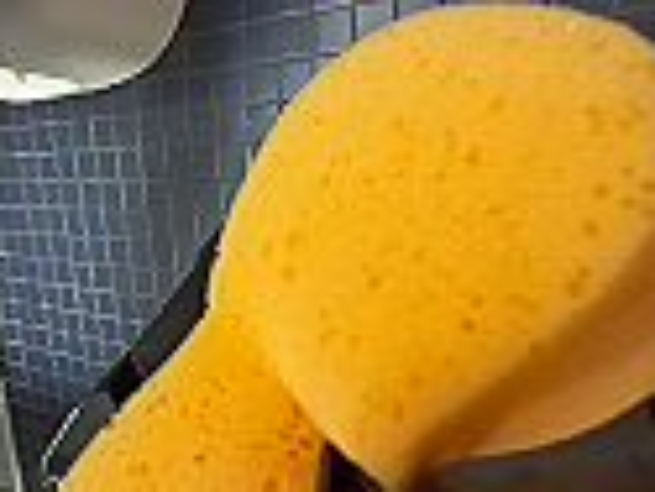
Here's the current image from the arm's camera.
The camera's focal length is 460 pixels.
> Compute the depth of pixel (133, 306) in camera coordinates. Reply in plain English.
The scene depth at pixel (133, 306) is 81.0 cm.
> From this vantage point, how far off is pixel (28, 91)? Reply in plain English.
From the lens, pixel (28, 91) is about 77.1 cm away.
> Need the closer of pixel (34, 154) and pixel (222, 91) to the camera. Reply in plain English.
Between pixel (222, 91) and pixel (34, 154), the nearer to the camera turns out to be pixel (222, 91).
